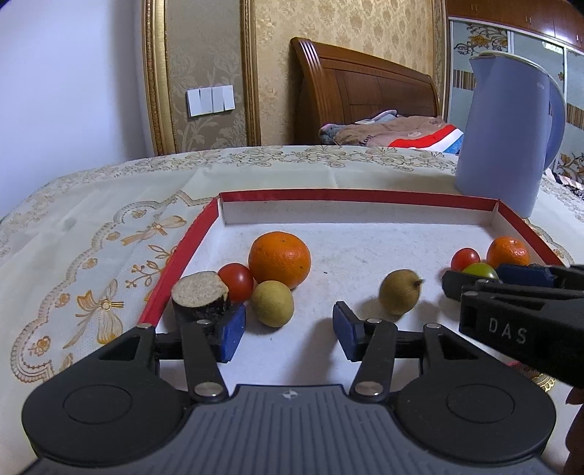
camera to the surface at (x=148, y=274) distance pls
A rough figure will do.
21 centimetres
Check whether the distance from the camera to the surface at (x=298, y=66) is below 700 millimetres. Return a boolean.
False
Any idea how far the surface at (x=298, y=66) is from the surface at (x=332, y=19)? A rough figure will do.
40 centimetres
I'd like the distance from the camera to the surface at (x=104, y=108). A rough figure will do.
63 centimetres
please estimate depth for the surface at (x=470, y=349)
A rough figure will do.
7 centimetres
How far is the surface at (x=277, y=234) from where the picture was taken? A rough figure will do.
19 centimetres
